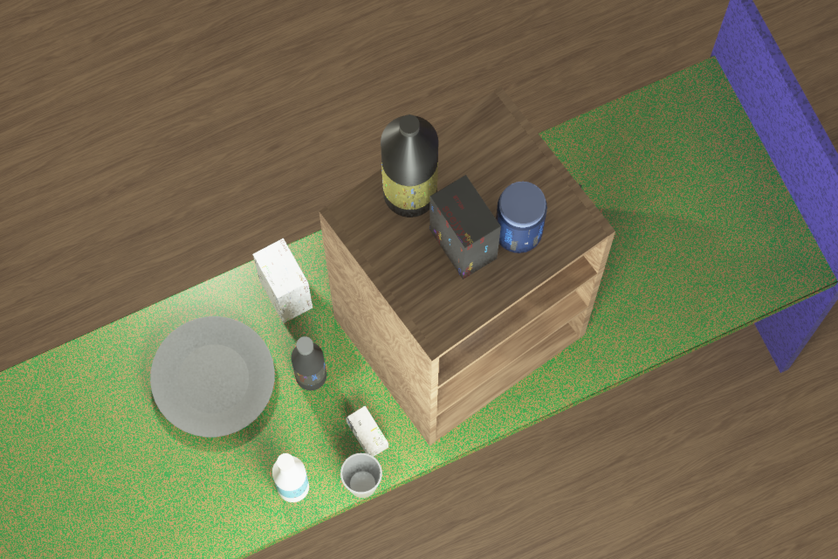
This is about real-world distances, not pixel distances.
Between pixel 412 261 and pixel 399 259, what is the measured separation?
2.1cm

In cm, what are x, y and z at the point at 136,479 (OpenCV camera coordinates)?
(-52.9, 37.5, 394.2)

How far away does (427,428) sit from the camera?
3.843 metres

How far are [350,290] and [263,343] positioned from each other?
41.3 cm

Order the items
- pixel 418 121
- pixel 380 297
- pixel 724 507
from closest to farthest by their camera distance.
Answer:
1. pixel 418 121
2. pixel 380 297
3. pixel 724 507

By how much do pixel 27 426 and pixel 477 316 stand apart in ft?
3.468

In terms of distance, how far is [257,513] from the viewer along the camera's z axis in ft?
12.874

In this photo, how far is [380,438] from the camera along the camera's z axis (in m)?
3.917

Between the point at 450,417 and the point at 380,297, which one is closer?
the point at 380,297

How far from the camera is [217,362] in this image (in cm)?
400.2

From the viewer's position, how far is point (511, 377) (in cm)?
398.3

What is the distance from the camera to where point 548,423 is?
468.6cm

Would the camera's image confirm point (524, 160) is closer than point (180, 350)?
Yes

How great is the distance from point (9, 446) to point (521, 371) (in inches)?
38.44

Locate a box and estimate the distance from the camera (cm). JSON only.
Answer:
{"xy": [283, 280], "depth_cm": 386.9}

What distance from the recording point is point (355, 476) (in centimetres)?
394.0

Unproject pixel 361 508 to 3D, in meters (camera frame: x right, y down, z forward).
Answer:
(-0.126, 0.505, 4.632)

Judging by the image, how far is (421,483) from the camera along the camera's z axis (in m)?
4.648
